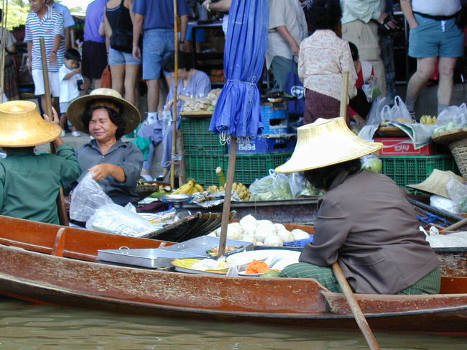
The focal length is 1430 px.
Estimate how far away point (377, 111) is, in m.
15.809
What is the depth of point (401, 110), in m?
15.312
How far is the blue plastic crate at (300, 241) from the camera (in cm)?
1081.2
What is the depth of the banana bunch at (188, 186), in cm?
1567.2
